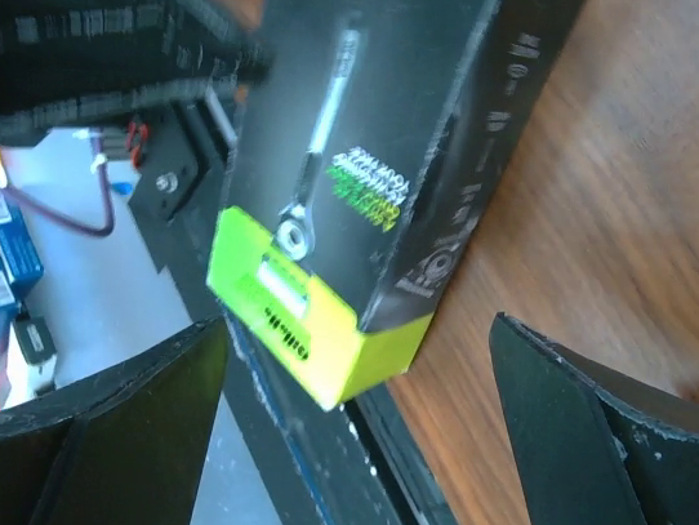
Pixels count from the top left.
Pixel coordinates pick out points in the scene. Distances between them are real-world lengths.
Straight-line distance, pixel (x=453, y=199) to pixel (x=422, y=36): 0.054 m.
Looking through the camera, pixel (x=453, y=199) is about 0.176 m away.
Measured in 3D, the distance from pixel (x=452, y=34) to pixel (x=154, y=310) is 0.353 m.
